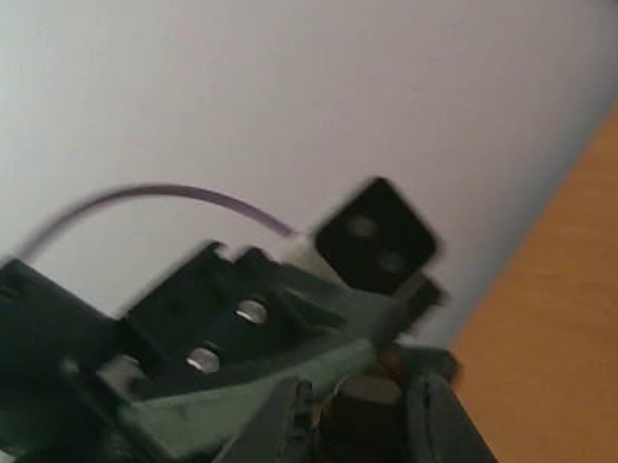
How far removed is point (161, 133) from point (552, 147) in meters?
0.481

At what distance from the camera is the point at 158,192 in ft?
2.194

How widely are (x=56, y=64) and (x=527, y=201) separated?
0.570 metres

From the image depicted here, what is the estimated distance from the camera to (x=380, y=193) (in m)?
0.232

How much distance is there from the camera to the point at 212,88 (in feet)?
2.195

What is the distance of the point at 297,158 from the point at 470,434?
0.633 m

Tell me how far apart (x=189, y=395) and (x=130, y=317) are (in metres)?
0.051

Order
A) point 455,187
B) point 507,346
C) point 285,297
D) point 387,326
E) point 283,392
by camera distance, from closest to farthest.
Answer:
point 283,392, point 387,326, point 285,297, point 507,346, point 455,187

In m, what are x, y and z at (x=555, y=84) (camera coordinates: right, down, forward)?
(0.317, -0.190, 0.747)

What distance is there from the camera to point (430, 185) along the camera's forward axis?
0.728 meters

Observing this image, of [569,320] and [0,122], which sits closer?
[569,320]

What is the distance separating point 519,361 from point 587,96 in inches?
15.44

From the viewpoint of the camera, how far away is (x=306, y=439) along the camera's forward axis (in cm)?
8.4

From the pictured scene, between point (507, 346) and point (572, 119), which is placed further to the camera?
point (572, 119)

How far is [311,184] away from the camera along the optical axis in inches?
27.56

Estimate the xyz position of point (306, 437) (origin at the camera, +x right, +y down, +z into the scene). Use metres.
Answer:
(0.000, 0.030, 0.090)

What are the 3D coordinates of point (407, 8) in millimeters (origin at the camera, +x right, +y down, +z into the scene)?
(117, -266, 701)

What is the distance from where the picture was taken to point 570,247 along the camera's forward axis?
603 millimetres

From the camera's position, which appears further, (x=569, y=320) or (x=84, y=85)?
(x=84, y=85)

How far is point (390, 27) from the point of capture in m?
0.699

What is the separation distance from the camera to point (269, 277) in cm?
19.8

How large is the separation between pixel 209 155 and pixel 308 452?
61.3 cm

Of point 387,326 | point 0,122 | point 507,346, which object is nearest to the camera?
point 387,326
